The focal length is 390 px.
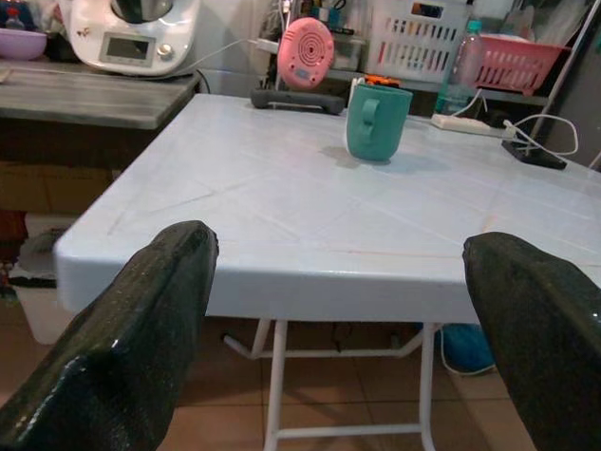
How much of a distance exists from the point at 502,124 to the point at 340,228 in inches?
28.44

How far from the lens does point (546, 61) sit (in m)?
0.975

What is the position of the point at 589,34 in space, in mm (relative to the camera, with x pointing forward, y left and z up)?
(962, -722, 477)

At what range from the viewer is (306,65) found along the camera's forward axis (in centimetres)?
86.9

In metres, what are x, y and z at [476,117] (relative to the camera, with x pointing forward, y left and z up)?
(0.981, -0.449, 0.277)

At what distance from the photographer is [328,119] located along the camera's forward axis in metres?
0.798

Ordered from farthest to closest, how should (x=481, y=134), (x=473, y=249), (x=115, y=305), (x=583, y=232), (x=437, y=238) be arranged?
1. (x=481, y=134)
2. (x=583, y=232)
3. (x=437, y=238)
4. (x=473, y=249)
5. (x=115, y=305)

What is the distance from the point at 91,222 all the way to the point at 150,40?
0.806m

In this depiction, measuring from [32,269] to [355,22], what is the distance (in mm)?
1026

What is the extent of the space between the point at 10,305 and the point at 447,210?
4.392 feet

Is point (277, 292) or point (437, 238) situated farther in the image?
point (437, 238)

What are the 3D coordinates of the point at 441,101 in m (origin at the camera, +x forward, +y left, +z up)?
(0.935, -0.345, 0.304)

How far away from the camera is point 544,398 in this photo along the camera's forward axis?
0.230ft

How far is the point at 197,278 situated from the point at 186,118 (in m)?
0.616

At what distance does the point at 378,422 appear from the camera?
3.233ft

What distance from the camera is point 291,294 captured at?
10.72 inches

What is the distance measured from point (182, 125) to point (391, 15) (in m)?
0.587

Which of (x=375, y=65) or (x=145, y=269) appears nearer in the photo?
(x=145, y=269)

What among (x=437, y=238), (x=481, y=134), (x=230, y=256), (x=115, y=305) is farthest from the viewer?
(x=481, y=134)

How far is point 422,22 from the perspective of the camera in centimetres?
89.3

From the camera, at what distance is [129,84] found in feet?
2.761

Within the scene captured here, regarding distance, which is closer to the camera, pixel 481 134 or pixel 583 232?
pixel 583 232

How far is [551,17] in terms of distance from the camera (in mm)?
993
